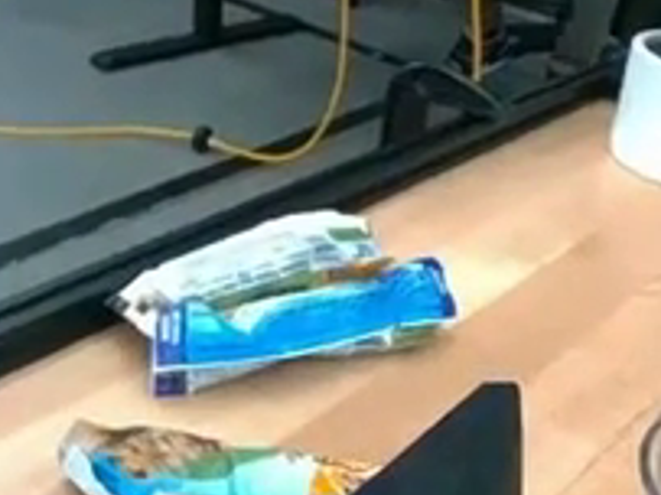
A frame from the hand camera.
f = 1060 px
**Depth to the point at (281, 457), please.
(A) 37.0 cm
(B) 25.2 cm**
A

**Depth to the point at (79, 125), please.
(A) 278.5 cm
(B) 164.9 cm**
A

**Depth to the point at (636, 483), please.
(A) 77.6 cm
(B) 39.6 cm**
B

